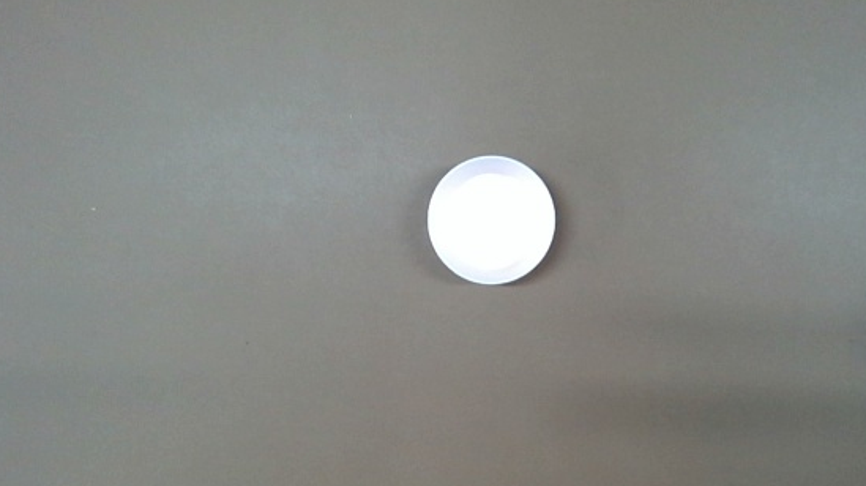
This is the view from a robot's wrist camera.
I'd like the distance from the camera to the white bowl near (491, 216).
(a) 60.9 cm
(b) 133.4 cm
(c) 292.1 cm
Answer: (a) 60.9 cm
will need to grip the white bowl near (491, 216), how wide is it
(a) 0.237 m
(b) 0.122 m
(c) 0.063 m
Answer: (b) 0.122 m
